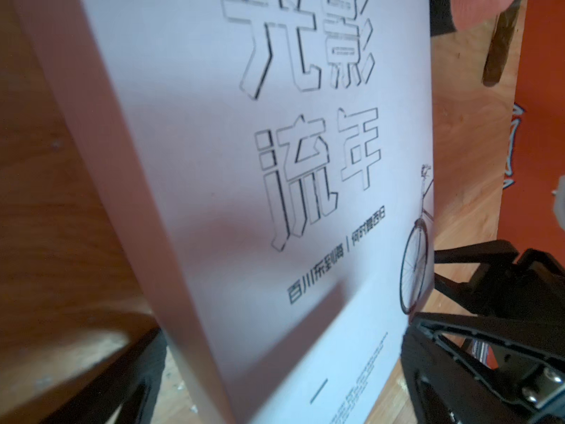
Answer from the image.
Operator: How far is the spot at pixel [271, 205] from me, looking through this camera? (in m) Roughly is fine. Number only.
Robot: 0.07
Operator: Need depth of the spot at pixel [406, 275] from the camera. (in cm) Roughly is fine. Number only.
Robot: 15
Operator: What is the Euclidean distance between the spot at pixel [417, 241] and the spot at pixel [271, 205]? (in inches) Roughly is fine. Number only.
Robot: 5
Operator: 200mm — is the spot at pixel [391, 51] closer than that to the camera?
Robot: Yes.
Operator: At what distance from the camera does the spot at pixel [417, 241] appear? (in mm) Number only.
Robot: 151
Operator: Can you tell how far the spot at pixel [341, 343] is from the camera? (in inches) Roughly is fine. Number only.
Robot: 4
